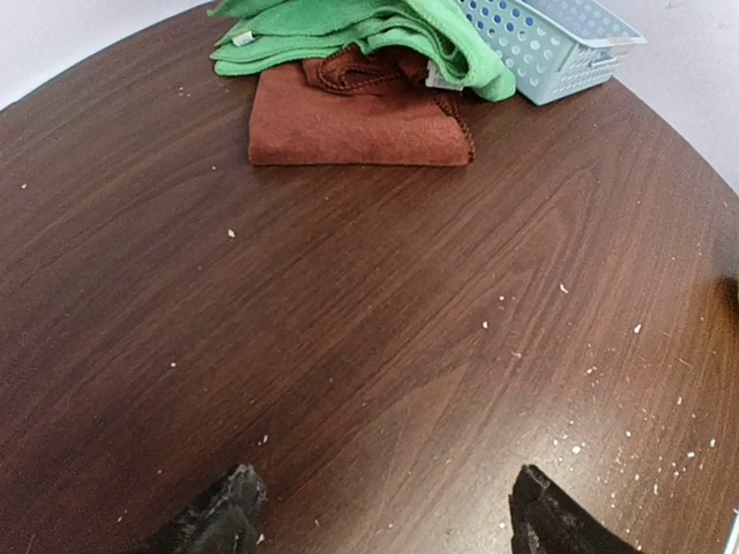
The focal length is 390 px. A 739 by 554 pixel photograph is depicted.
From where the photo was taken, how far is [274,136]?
22.2cm

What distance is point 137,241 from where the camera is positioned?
0.19m

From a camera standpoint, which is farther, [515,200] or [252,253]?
[515,200]

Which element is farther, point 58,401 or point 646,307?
point 646,307

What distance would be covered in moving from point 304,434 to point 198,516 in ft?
0.35

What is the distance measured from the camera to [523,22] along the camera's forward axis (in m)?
0.27

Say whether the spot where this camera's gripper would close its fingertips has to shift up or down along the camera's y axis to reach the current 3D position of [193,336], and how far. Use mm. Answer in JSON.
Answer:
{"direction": "up", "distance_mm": 29}

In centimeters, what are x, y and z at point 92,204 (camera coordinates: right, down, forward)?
(-18.3, -5.3, 19.8)

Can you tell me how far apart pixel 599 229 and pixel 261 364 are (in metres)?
0.26

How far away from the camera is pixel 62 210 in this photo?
0.632ft

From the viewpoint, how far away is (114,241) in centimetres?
19.1

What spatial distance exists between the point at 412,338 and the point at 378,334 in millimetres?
18

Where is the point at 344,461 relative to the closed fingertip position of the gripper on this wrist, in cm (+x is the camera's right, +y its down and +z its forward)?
(-1.7, 2.7, 7.5)

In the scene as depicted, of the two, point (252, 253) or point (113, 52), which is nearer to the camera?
point (252, 253)

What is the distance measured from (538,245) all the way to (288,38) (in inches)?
9.48

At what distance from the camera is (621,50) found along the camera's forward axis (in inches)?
11.77

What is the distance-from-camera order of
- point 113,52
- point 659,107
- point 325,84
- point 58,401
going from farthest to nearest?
point 659,107
point 113,52
point 325,84
point 58,401

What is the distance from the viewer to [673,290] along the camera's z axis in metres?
0.26

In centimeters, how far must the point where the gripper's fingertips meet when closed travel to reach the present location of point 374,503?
8.3

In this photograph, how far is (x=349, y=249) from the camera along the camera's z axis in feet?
0.71

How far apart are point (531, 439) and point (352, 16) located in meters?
0.29

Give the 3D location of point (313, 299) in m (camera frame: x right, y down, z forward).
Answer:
(-0.034, 0.006, 0.200)

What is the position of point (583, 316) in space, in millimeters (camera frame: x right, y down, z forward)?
(132, 18, 227)

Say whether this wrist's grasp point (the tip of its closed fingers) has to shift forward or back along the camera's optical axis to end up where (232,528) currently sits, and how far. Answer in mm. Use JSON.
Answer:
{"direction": "back", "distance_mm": 19}

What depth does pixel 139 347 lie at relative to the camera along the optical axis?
170 millimetres

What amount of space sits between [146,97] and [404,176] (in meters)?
0.22

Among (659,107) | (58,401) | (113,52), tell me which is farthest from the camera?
(659,107)
